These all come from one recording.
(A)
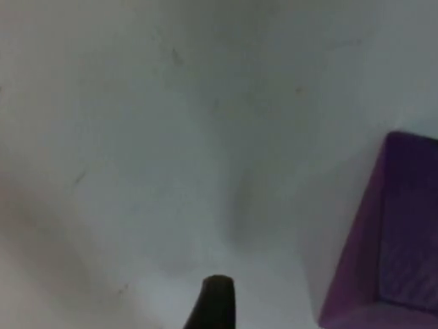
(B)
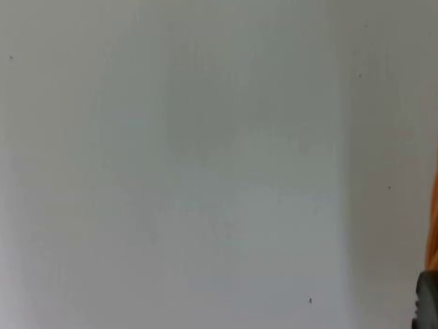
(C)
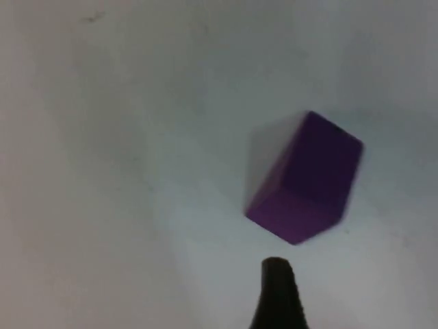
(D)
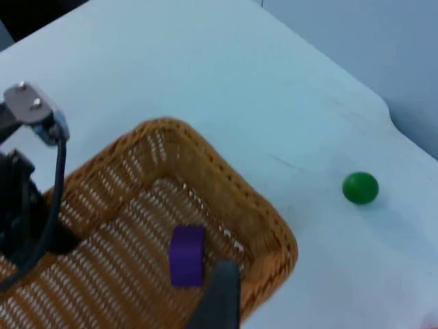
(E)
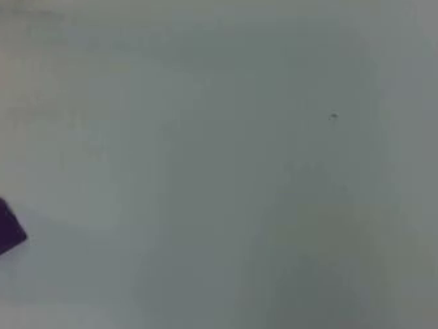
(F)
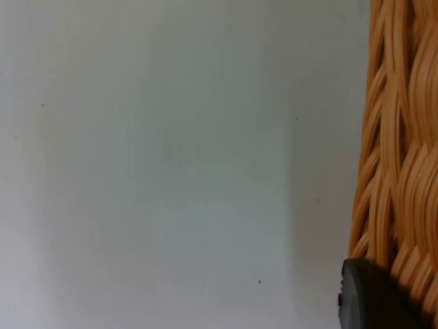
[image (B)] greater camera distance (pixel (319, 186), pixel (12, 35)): pixel (319, 186)
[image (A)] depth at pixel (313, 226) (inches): 5.5
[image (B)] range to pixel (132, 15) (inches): 8.9
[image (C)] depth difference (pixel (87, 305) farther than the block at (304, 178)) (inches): 2.1
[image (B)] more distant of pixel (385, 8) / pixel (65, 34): pixel (385, 8)
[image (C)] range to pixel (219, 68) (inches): 7.2
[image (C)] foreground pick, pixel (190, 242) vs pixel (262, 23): pixel (262, 23)
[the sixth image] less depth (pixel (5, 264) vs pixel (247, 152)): pixel (5, 264)
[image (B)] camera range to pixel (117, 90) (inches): 9.0
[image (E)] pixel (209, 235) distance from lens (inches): 16.4
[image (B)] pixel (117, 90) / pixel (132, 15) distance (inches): 1.2
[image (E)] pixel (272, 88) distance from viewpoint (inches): 17.8
